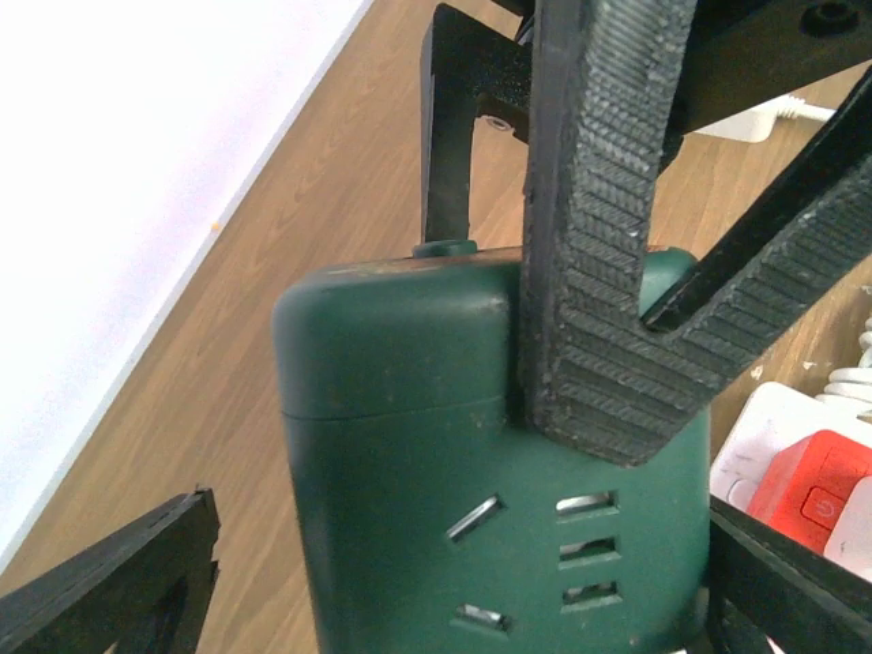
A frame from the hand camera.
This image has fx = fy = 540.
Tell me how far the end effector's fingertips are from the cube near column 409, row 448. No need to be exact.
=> 4 centimetres
